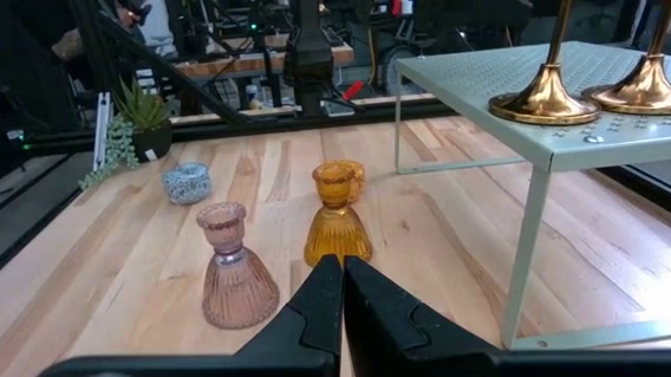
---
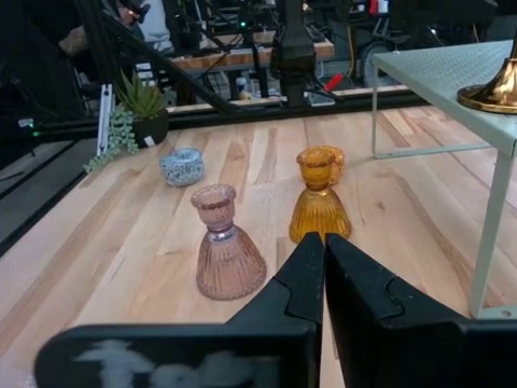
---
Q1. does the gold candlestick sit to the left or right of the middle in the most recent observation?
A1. Right

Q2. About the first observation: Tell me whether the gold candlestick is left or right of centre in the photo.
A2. Right

